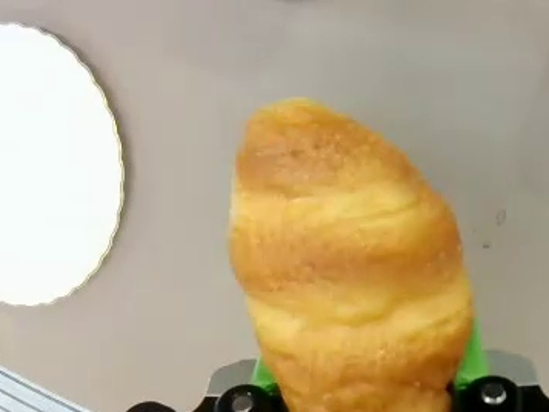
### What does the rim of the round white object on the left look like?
Its rim is scalloped, with a thin darker line along the wavy edge.

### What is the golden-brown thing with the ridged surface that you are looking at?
It looks like a croissant or a similar bread roll.

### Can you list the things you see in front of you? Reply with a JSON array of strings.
["croissant", "white plate", "green and black gripper", "grey surface", "striped item in the corner"]

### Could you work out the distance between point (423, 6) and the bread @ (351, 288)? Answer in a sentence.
It comes to 0.299 meters.

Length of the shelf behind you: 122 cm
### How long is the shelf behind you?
122 cm

